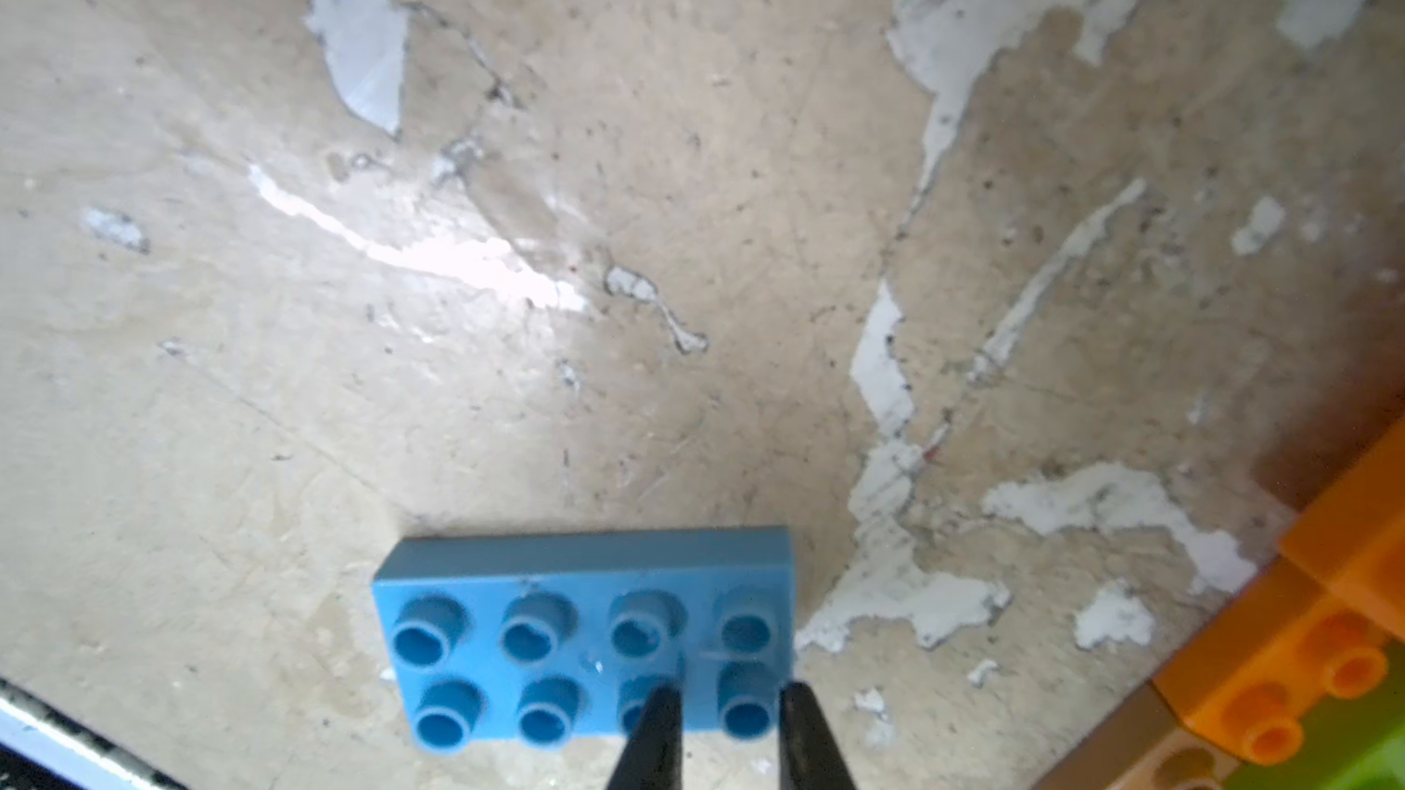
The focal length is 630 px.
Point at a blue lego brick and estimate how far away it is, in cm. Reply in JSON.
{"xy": [540, 632], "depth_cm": 9.7}
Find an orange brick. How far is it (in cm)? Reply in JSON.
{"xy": [1288, 648], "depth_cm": 10.1}
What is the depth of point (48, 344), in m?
0.089
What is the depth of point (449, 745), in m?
0.100
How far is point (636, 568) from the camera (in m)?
0.094
